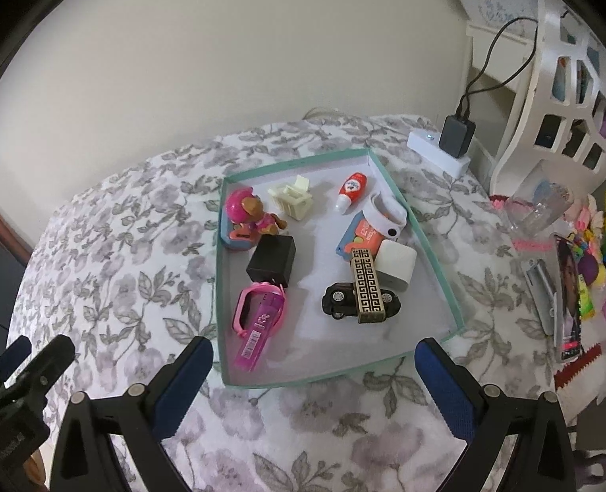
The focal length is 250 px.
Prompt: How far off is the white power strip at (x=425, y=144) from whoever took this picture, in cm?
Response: 36.1

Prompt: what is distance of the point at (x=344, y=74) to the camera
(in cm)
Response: 43.3

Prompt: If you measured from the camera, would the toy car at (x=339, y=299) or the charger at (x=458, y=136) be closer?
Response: toy car

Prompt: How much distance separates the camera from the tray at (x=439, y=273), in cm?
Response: 22.8

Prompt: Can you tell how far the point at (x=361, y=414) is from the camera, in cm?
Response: 17.7

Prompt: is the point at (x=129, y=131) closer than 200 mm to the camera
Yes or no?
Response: no

